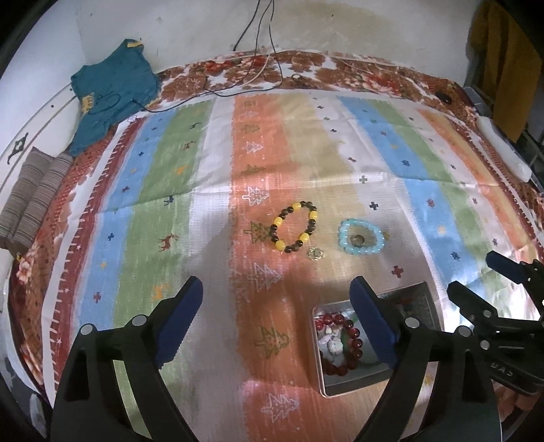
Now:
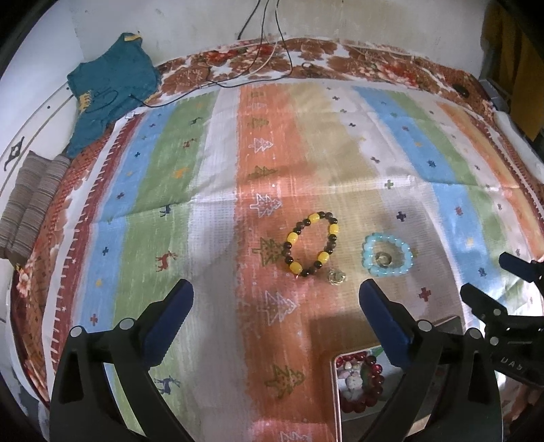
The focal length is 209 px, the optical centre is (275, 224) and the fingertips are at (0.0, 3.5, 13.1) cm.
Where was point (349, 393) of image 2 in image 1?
[331, 357]
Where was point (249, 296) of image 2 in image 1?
[240, 267]
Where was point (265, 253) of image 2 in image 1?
[254, 233]
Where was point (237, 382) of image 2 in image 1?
[229, 342]
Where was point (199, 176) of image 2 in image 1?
[198, 173]
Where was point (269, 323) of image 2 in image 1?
[258, 290]
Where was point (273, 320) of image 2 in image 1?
[261, 287]
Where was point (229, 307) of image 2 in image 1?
[223, 277]
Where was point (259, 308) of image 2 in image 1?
[249, 277]
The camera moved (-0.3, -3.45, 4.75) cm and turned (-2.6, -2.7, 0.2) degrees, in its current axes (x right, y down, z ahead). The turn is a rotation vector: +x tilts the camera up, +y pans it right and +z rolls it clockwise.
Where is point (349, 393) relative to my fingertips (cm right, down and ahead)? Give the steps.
In image 1: (331, 357)
Lens distortion: too large to triangulate
Depth by eye ≈ 15.5 cm
Right of the camera ≈ 7.7 cm
Down from the camera ≈ 17.7 cm
Offset = (right, down, depth) − fingertips = (7.7, 17.7, 15.5) − (0.0, 3.5, 13.1) = (7.7, 14.2, 2.4) cm
Would closing now pinch that exact spot? no
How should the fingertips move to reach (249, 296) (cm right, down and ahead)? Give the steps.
In image 1: (240, 267)
Lens distortion: small
With the camera's turn undone = (240, 267) rotated by (2.6, 2.7, -0.2) degrees = (250, 257)
Parallax in y = 257 − 296 = -39 px
Pixels from centre = 257 − 224 = 33 px
Depth = (focal length × move down − pixels from centre × move ahead) / parallax = (209 × (-3.45) − 33 × 4.75) / (-39) = (-721.05 − 156.75) / (-39) = -877.8 / (-39) = 22.5 cm
Right of the camera ≈ -3.0 cm
Down from the camera ≈ 8.1 cm
Offset = (right, down, depth) − fingertips = (-3.0, 8.1, 22.5) − (0.0, 3.5, 13.1) = (-3.0, 4.6, 9.4) cm
Would closing now pinch that exact spot? no
